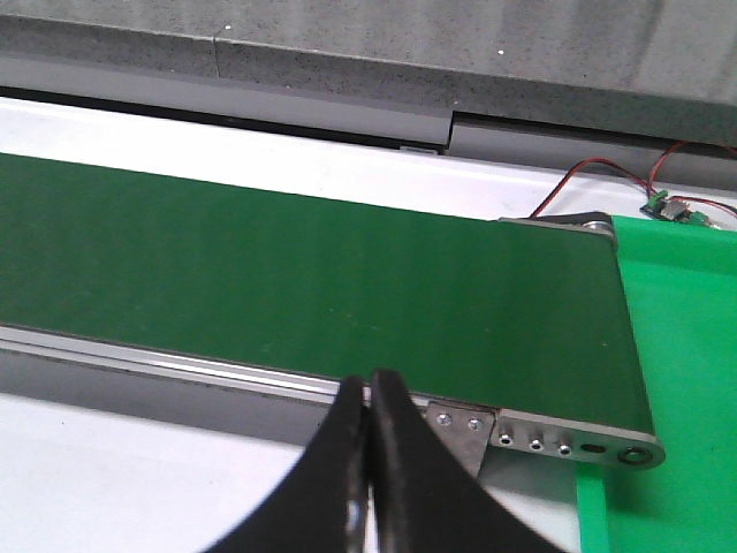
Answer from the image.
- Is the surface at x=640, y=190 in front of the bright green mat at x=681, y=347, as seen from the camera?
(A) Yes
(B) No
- B
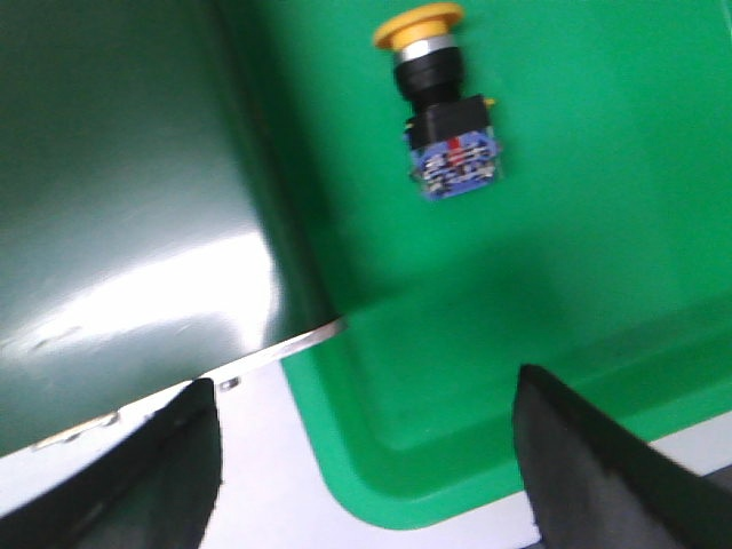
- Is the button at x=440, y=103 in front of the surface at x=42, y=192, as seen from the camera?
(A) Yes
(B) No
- B
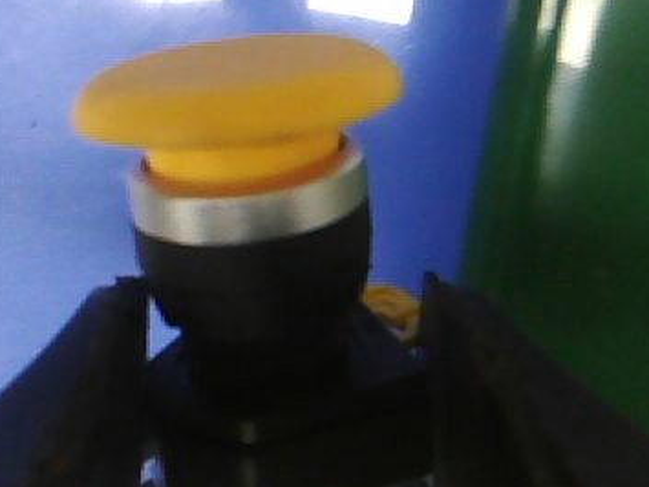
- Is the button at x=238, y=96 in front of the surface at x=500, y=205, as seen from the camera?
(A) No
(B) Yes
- B
